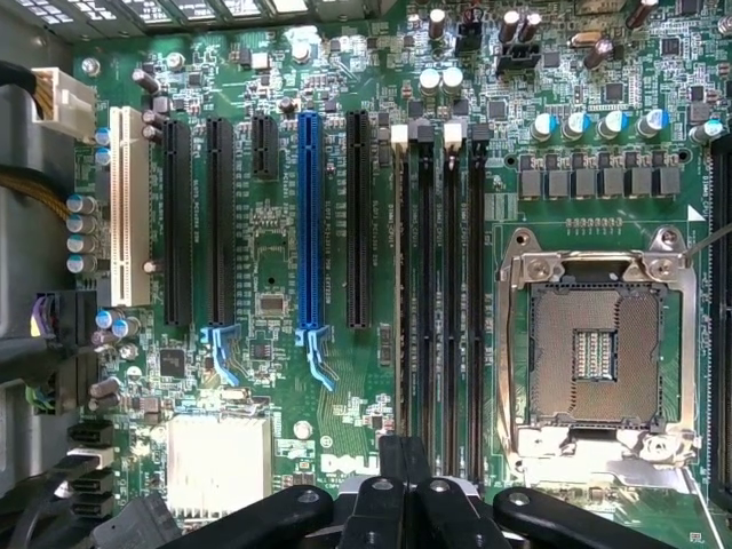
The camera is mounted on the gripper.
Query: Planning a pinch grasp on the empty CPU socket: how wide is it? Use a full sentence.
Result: From the image, the width of the empty CPU socket is estimated at 1.9 in.
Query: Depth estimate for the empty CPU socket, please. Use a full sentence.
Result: The estimated depth of the empty CPU socket from the camera is 7.2 in.
